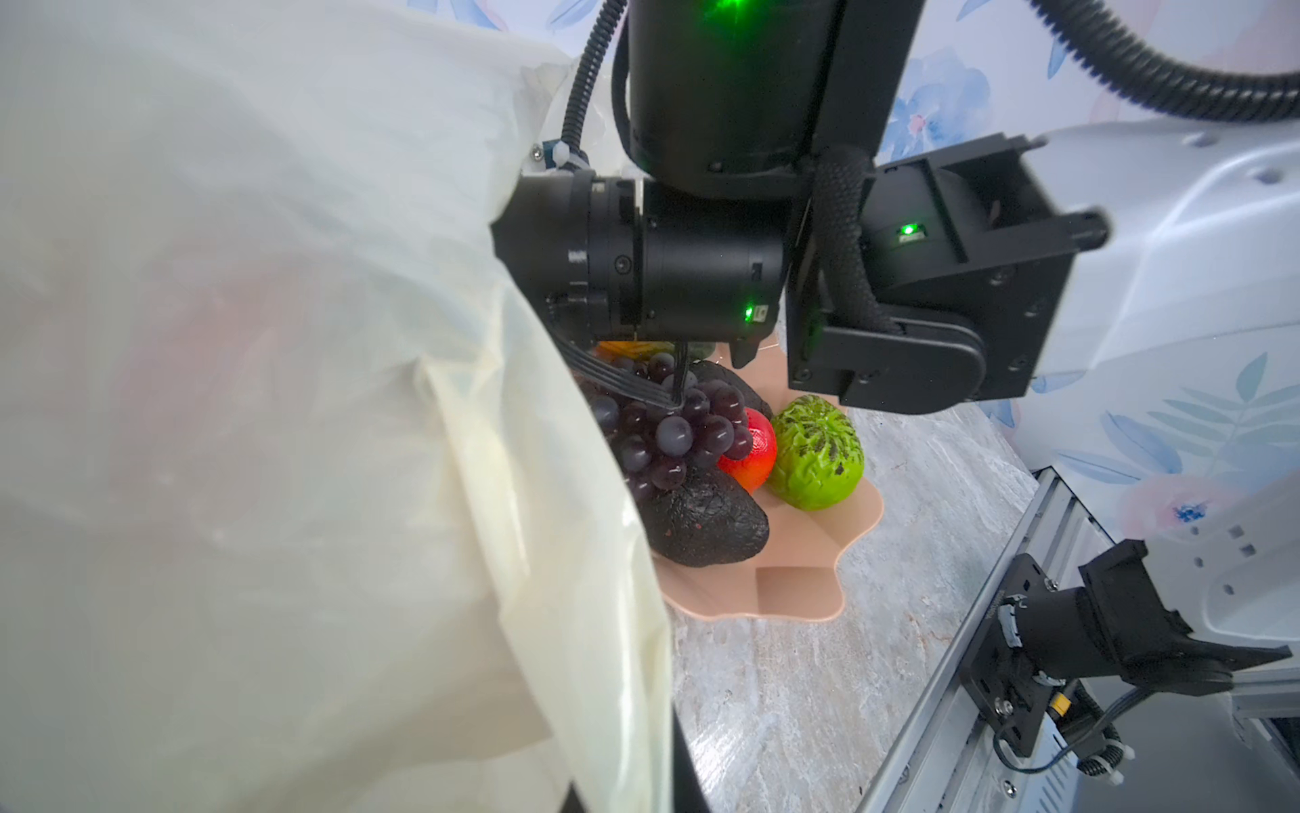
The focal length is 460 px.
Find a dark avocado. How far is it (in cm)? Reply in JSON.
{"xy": [706, 523], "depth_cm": 25.7}
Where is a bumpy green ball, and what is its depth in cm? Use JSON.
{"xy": [814, 478], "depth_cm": 29.5}
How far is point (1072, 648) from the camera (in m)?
0.362
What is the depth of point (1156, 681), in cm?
31.4
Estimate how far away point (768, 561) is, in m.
0.309
